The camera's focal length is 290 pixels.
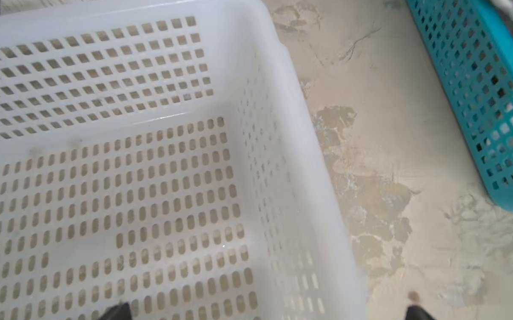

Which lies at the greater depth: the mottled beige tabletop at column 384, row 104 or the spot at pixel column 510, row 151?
mottled beige tabletop at column 384, row 104
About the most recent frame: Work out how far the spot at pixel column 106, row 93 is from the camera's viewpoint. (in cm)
24.1
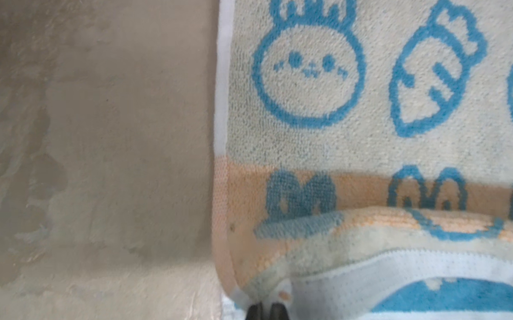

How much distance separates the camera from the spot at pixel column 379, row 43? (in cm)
12.4
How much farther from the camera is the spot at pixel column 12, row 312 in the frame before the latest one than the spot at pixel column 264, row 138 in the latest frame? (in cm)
10.5
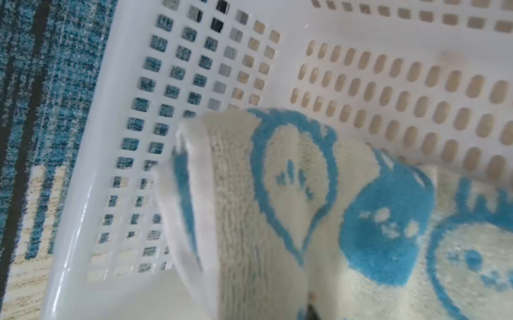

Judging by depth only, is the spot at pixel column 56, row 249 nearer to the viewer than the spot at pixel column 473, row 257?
nope
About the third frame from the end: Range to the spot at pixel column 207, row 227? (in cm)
24.9
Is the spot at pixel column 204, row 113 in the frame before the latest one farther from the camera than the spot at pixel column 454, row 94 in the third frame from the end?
nope
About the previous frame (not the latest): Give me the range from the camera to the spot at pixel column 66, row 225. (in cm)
13.6
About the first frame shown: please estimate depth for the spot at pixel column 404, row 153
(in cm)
26.4
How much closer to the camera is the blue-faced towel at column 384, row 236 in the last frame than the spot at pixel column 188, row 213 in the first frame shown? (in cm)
13.1
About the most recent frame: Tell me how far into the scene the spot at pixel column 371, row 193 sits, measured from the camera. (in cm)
11.6
